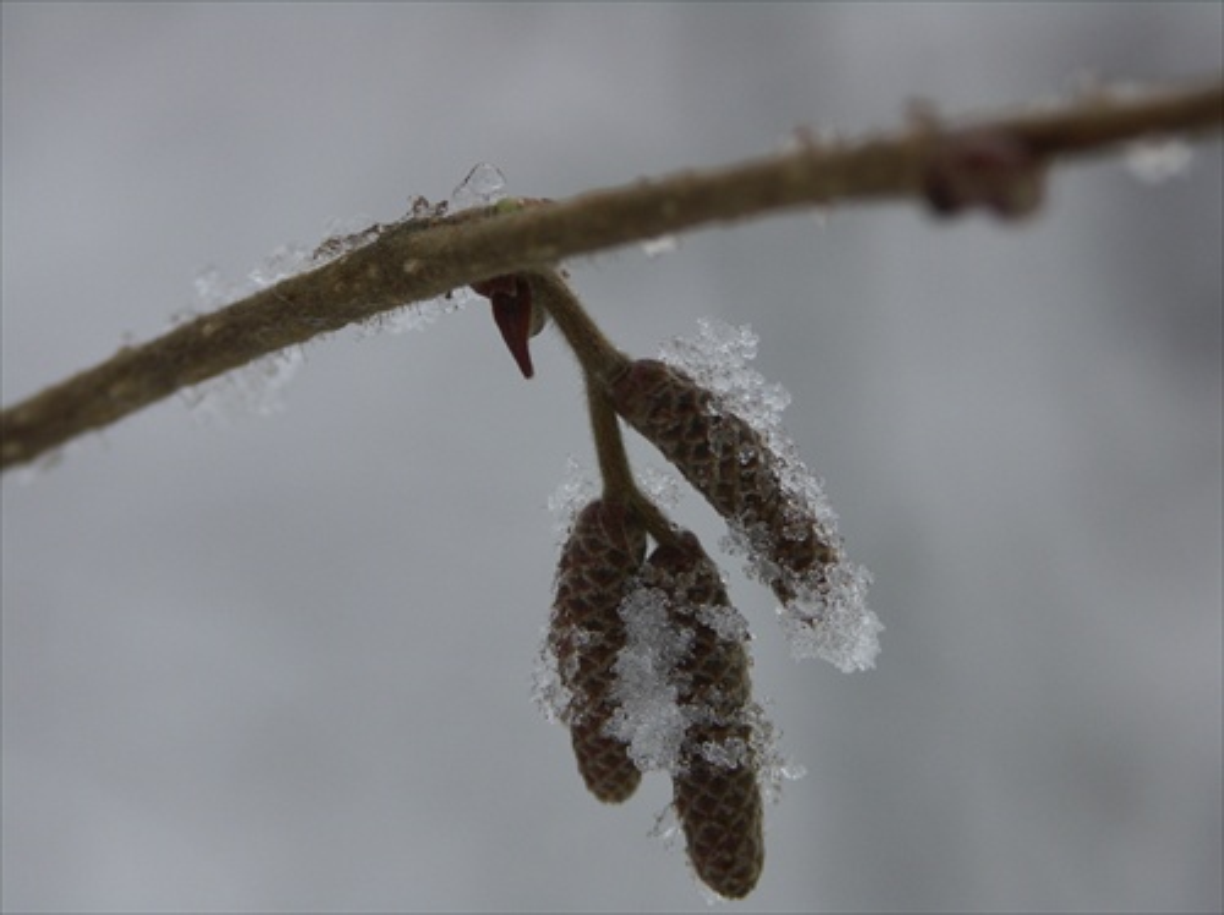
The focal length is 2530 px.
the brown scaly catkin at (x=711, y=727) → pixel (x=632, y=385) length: 18 mm
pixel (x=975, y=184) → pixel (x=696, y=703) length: 51 mm
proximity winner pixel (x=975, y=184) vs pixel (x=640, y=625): pixel (x=975, y=184)
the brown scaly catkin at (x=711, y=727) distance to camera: 132 mm
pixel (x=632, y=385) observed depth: 129 mm
